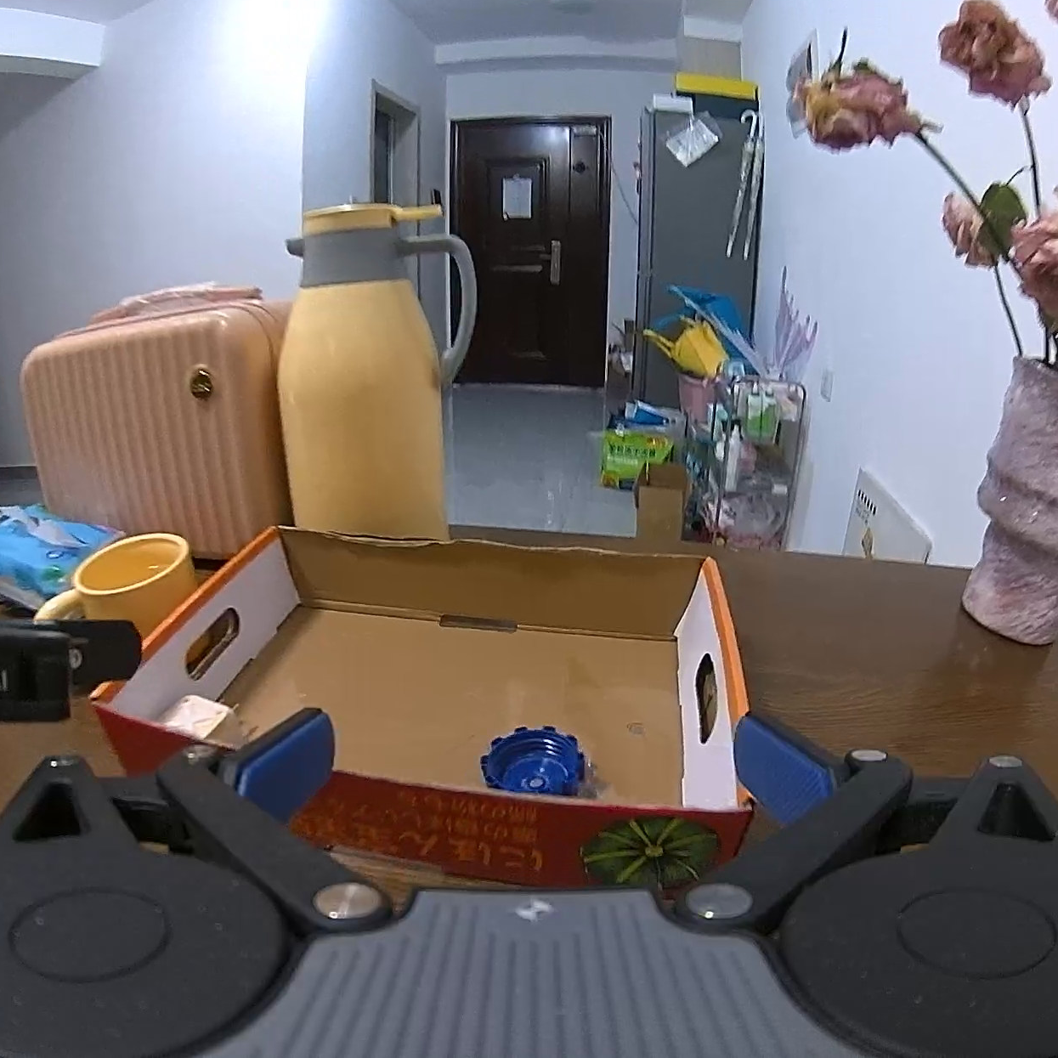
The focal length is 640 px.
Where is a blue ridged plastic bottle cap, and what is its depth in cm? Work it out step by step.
Location: (531, 766)
Edge pixels: (482, 756), (588, 764)
Size in pixels = sqrt((588 - 482)^2 + (764 - 756)^2) = 106 px
True size: about 5.6 cm
Distance = focal length * true size / size in pixels = 640 * 5.6 / 106 = 33.8 cm
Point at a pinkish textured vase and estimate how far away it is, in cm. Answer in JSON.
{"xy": [1045, 515], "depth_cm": 38.9}
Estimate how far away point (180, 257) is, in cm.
242.0
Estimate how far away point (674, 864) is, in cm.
24.9
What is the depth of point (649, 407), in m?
2.871
